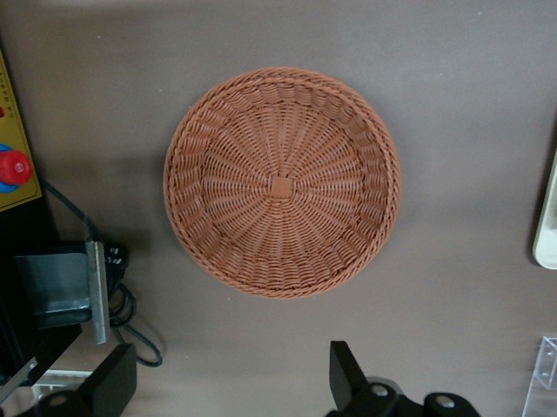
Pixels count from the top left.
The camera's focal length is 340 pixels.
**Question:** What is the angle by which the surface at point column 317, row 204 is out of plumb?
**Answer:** 88°

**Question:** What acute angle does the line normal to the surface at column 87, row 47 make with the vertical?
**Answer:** 0°

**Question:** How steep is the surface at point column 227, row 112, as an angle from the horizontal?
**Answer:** 59°

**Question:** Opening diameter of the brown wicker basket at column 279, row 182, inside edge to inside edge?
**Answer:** 27.2 cm

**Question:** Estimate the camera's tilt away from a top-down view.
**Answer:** 18°

